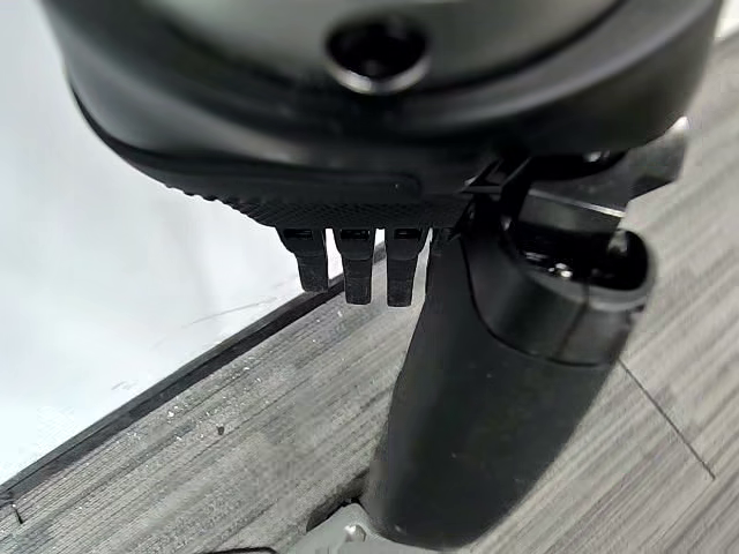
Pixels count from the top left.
camera to the spot at (x=559, y=353) distance pls
(A) 12cm (B) 6cm
B
If I'm looking through this camera, how far away is the spot at (x=633, y=367)?
(A) 42cm (B) 59cm (C) 82cm
B
depth from camera for the spot at (x=231, y=381)
(A) 24cm (B) 50cm
B
What depth would a depth sensor at the camera report for the spot at (x=437, y=536)?
(A) 9cm (B) 5cm
A
The spot at (x=58, y=127) and the spot at (x=379, y=469): which one is nearer to the camera?
(A) the spot at (x=58, y=127) (B) the spot at (x=379, y=469)
B
What distance separates the spot at (x=150, y=501) from the camera?
(A) 46cm (B) 68cm (C) 32cm
A
